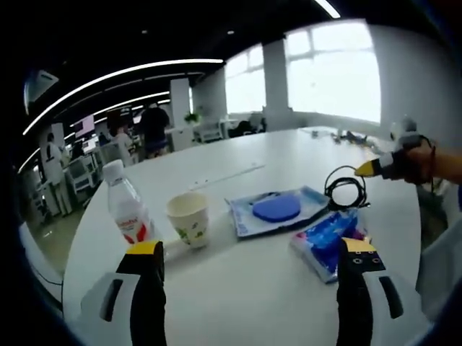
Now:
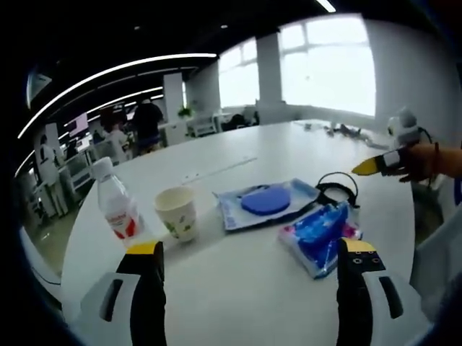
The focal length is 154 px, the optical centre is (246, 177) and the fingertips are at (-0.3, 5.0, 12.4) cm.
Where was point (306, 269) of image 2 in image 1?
[318, 275]
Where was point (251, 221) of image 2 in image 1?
[263, 228]
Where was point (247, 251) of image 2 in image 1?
[260, 257]
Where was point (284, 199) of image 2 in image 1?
[294, 206]
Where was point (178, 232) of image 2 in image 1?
[190, 238]
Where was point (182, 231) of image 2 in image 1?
[193, 237]
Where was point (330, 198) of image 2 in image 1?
[340, 204]
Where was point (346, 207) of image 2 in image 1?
[355, 214]
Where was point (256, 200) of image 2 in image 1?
[267, 207]
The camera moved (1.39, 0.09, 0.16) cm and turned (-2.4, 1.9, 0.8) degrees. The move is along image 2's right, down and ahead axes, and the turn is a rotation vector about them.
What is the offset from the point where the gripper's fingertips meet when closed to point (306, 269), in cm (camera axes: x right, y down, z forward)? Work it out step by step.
In image 1: (318, 275)
Lens distortion: too large to triangulate
Depth by eye ≈ 17.9 cm
Right of the camera ≈ 8.6 cm
Down from the camera ≈ 13.1 cm
Offset = (right, down, depth) − fingertips = (8.6, 13.1, 17.9) − (-0.3, 5.0, 12.4) = (8.9, 8.1, 5.5) cm
Between the fingers? no
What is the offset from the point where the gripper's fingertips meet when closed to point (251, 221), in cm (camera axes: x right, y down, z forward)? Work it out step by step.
In image 1: (263, 228)
Lens distortion: small
With the camera's turn undone = (263, 228) rotated by (2.4, -1.9, -0.8) degrees = (258, 221)
Shift in x = 258 − 251 = 7 px, too small to triangulate
Depth by eye ≈ 26.9 cm
Right of the camera ≈ 1.0 cm
Down from the camera ≈ 7.9 cm
Offset = (right, down, depth) − fingertips = (1.0, 7.9, 26.9) − (-0.3, 5.0, 12.4) = (1.3, 2.9, 14.5) cm
Between the fingers? no
